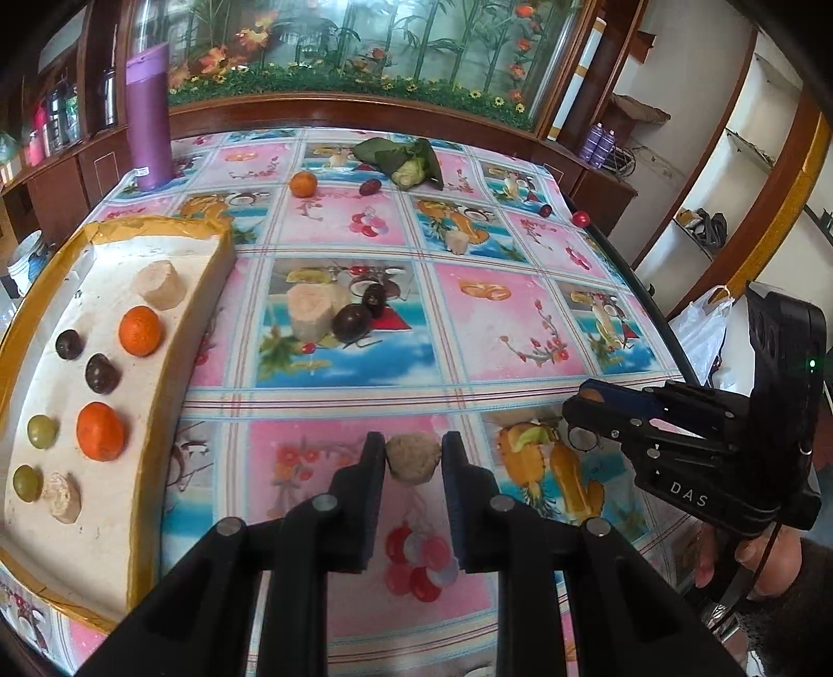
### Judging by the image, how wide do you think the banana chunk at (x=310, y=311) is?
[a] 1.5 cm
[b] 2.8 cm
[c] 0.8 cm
b

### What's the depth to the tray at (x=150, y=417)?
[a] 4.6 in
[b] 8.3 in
a

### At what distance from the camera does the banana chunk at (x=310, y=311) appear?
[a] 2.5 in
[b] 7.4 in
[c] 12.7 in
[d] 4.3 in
b

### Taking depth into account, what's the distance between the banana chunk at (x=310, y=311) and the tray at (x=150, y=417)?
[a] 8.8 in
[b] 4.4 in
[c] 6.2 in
b

